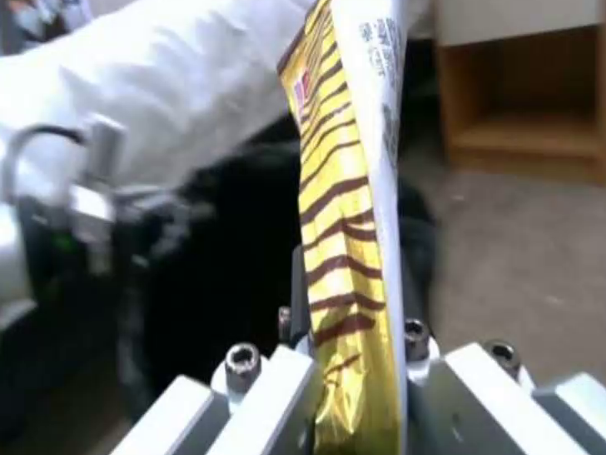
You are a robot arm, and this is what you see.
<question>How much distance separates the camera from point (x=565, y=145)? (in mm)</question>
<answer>Looks like 960 millimetres.</answer>
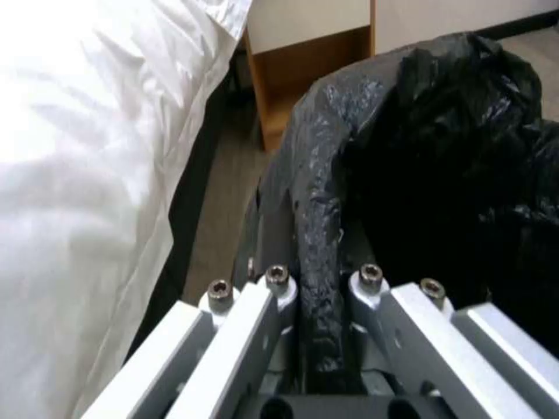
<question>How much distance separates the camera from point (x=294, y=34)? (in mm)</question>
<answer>Looks like 873 millimetres.</answer>
